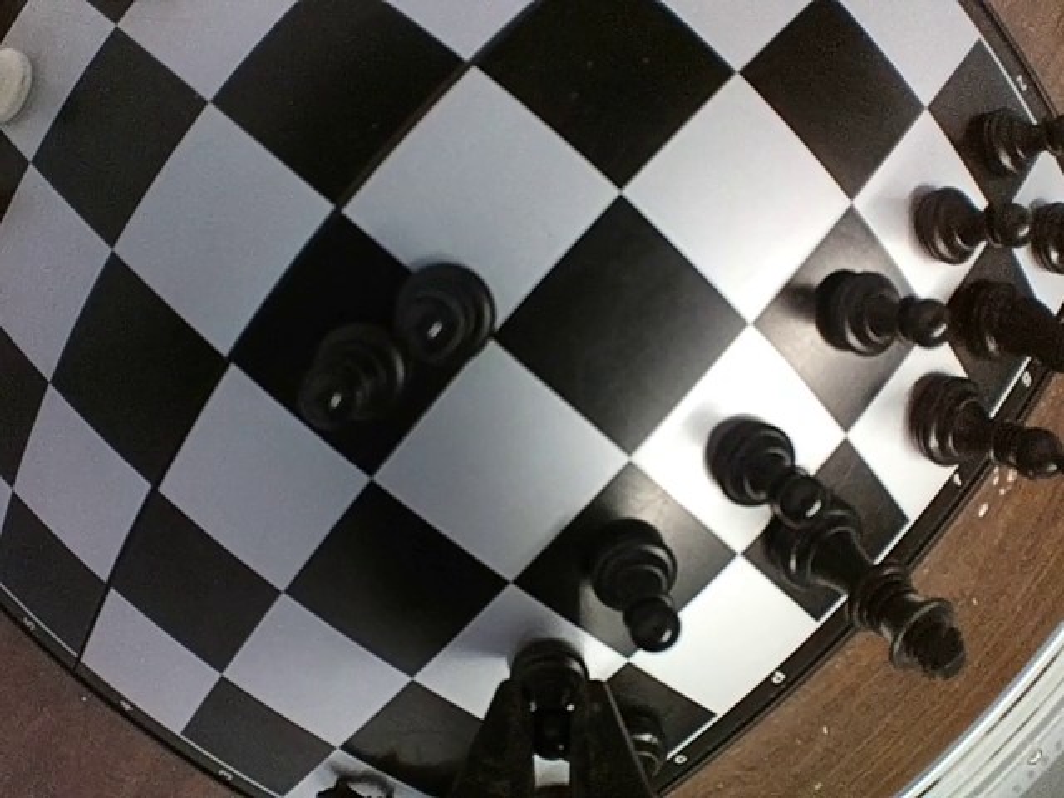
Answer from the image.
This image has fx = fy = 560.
Query: Could you tell me the width of the black pawn at (634, 564), in cm?
Result: 1.4
Query: From where this photo was taken, how far away is the black pawn at (634, 564), in cm?
Result: 9.3
